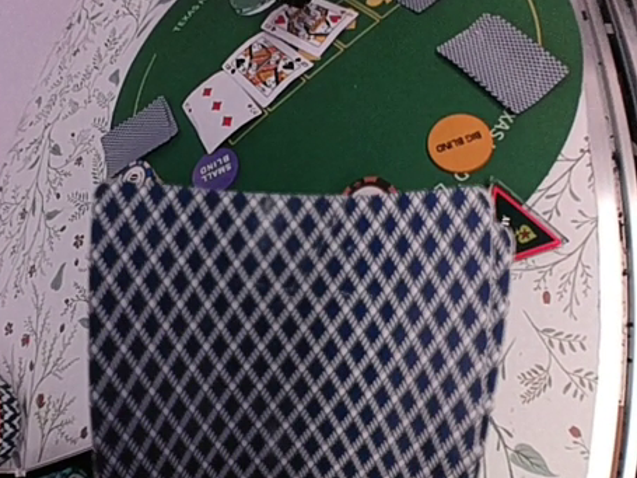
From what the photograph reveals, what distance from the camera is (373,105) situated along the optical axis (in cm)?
37.7

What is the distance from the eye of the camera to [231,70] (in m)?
0.446

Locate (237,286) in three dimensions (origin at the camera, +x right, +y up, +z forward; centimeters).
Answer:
(-1.0, -0.6, 6.0)

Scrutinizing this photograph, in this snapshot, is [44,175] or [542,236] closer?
[542,236]

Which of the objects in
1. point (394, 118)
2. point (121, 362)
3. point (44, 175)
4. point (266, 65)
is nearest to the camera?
point (121, 362)

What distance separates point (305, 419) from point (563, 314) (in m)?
0.270

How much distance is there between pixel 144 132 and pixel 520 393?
40.8cm

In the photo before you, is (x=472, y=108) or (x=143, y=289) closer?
(x=143, y=289)

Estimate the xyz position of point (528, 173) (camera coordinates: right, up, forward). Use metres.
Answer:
(0.149, 0.045, 0.313)

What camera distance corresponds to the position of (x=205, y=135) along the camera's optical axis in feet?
1.402

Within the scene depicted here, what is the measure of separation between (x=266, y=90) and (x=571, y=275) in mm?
299

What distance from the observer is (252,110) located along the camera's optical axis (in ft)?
1.365

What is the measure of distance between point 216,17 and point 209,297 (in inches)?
20.18

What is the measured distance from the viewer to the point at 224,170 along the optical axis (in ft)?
1.324

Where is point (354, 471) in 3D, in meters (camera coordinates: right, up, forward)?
(0.005, -0.030, 0.058)

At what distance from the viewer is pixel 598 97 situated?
1.049 feet

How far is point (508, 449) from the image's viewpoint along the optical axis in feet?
0.857

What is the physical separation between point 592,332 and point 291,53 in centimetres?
34.5

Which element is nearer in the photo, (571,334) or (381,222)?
(381,222)

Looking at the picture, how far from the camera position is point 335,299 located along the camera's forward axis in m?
0.060

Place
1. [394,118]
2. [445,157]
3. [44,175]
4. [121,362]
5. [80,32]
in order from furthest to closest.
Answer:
[80,32] > [44,175] > [394,118] > [445,157] > [121,362]

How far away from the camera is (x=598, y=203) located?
0.961 feet

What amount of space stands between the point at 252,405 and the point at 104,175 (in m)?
0.477
